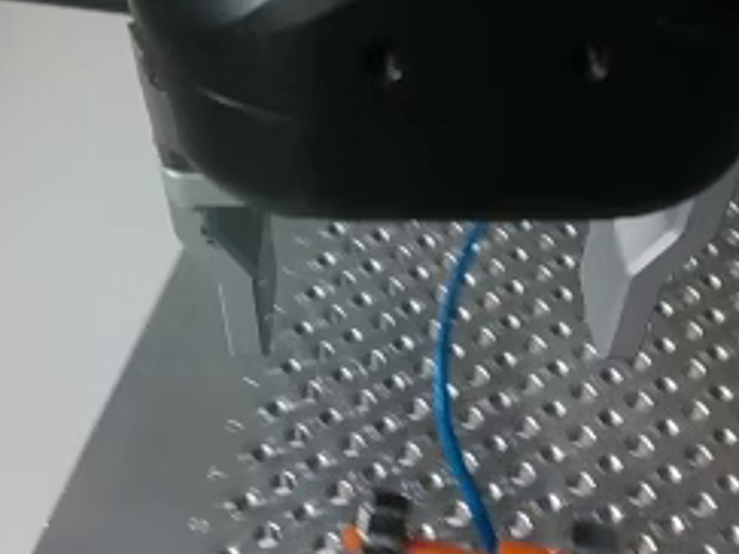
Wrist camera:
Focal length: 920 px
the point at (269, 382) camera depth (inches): 13.7
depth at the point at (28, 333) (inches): 51.0
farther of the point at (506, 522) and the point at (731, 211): point at (731, 211)
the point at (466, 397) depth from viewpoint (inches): 13.6
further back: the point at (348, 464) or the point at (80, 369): point at (80, 369)
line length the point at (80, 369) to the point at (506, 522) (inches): 41.0
